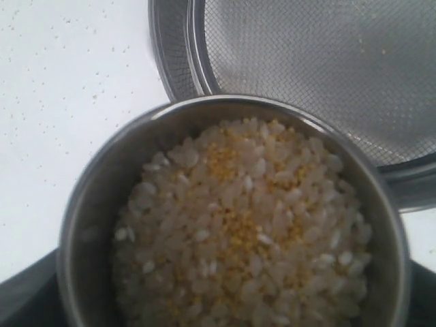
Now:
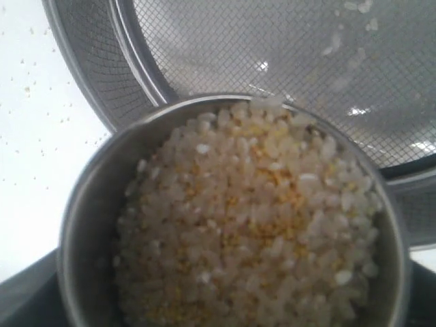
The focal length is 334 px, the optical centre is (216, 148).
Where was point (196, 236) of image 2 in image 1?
moved
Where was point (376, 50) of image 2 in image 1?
[390, 70]
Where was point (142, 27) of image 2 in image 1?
[208, 45]
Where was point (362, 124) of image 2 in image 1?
[377, 131]
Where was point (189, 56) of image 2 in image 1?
[239, 71]
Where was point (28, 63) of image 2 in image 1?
[102, 75]
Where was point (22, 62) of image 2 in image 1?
[97, 74]
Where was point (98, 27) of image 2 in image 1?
[179, 35]
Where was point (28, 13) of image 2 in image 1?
[114, 34]
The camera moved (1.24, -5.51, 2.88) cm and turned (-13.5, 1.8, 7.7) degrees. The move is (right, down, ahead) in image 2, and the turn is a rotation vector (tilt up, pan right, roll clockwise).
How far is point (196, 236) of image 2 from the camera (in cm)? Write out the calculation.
Same point in image 1: it moved, so can't triangulate
Depth: about 7.7 cm
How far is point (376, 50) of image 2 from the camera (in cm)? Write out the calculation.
Same point in image 1: (390, 70)
Lens distortion: small
Without the rotation = (390, 70) rotated by (13.5, -1.8, -7.7) degrees = (375, -42)
Parallax in y = -42 - 50 = -92 px
Pixels from centre = -42 - 148 = -190 px
Depth = (focal length * move down - pixels from centre * move ahead) / parallax = (334 * (-5.51) - (-190) * 2.88) / (-92) = (-1840.34 - (-547.2)) / (-92) = -1293.14 / (-92) = 14.1 cm
